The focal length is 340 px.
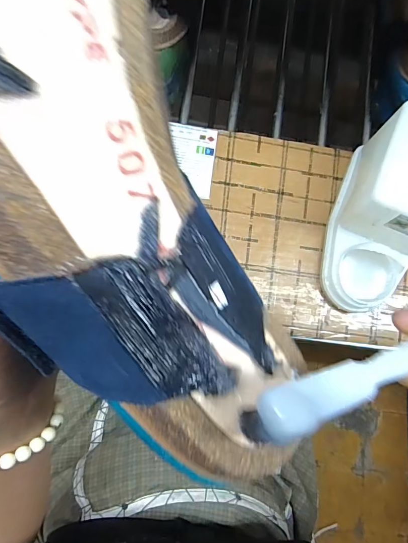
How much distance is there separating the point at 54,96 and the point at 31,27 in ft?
0.04

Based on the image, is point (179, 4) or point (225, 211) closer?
point (225, 211)

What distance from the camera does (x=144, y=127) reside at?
0.308 feet

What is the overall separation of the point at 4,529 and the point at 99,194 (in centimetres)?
26.0

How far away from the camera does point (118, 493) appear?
33.1 cm

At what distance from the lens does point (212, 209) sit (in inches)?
15.94

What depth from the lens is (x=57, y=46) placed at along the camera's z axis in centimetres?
7.8

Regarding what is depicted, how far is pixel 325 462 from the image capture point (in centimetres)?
110.3

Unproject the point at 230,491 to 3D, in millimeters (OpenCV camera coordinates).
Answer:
(28, 230, 332)

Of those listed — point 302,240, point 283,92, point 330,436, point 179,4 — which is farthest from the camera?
point 330,436

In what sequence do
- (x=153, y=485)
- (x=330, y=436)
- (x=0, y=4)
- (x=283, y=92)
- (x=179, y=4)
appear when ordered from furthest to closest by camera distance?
(x=330, y=436)
(x=283, y=92)
(x=179, y=4)
(x=153, y=485)
(x=0, y=4)

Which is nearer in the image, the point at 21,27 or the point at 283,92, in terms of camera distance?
the point at 21,27

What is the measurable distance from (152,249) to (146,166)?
2.1 centimetres

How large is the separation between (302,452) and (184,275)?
1.479 feet

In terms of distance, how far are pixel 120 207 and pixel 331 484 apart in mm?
1339

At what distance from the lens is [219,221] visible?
0.40 meters

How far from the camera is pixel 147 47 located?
0.10 meters

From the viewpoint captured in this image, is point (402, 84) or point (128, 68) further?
point (402, 84)

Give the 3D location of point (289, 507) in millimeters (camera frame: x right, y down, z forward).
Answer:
(104, 288, 383)

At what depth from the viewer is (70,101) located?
0.261 feet

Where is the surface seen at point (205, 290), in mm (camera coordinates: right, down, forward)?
(1, 7, 104)

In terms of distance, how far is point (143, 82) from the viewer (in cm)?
9.4

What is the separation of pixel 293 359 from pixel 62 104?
10.2 centimetres
